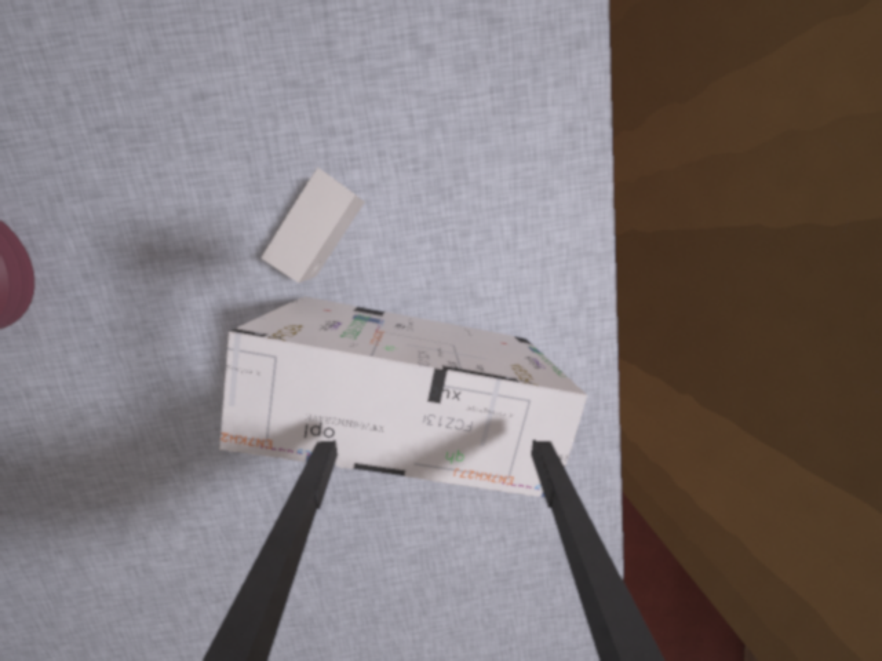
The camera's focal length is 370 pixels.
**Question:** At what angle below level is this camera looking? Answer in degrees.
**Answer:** 76

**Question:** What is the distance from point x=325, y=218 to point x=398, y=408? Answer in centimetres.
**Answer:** 12.2

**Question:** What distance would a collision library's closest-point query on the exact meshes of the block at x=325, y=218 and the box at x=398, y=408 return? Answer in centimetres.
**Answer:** 1.5

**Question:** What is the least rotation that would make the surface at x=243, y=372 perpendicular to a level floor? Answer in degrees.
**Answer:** 90

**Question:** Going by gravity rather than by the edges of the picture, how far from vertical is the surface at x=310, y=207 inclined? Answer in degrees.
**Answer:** 90

